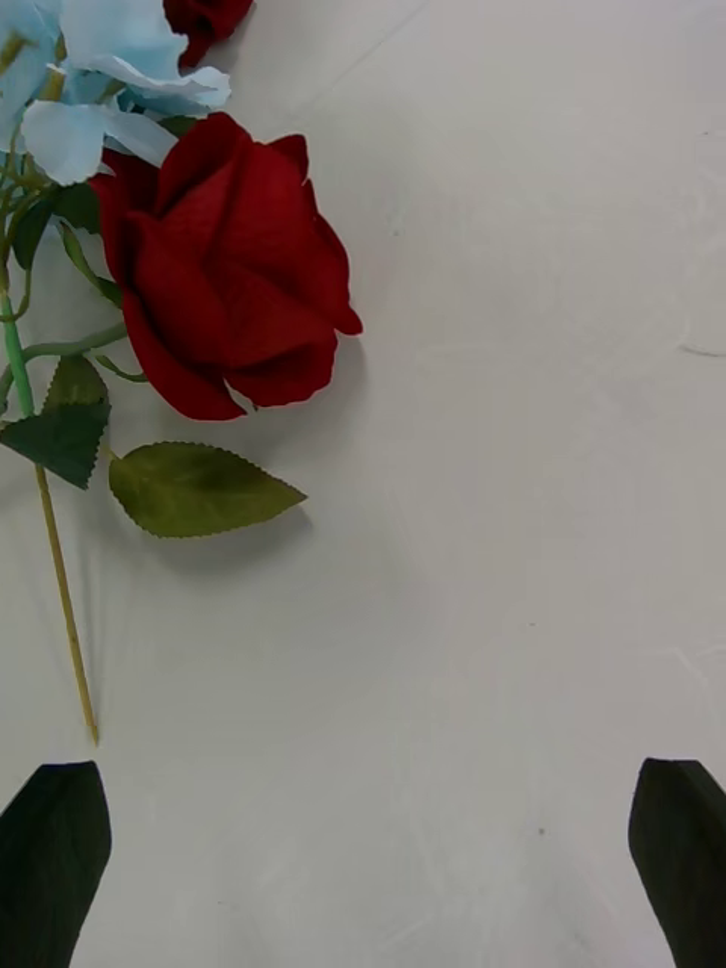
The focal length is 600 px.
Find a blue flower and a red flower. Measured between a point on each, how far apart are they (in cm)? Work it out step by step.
Blue flower: pixel (89, 93), depth ≈ 16.7 cm
Red flower: pixel (229, 279), depth ≈ 16.5 cm
Offset in the image plane ≈ 6.8 cm
Depth offset = 16.7 − 16.5 = 0.2 cm
Total distance = √(offset in the image plane² + depth offset²) = √(6.8² + 0.2²) = 6.8 cm
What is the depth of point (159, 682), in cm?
22.9
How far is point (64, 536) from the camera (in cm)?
25.0
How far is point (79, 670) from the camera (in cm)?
23.8
